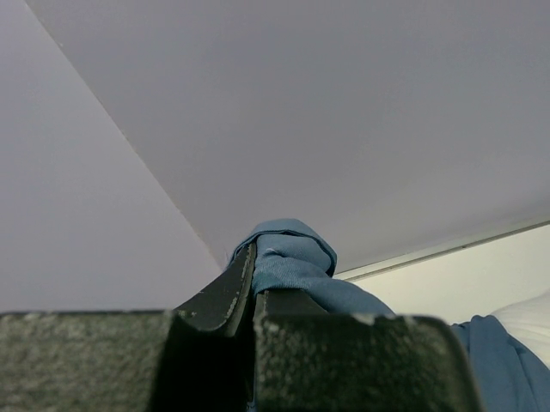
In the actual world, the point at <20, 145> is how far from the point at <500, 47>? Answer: 25.8 in.
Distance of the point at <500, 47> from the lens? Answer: 19.9 in.
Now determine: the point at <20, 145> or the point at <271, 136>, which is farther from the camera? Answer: The point at <271, 136>.
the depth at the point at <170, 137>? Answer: 21.6 in.
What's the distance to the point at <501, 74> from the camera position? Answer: 20.9 in.
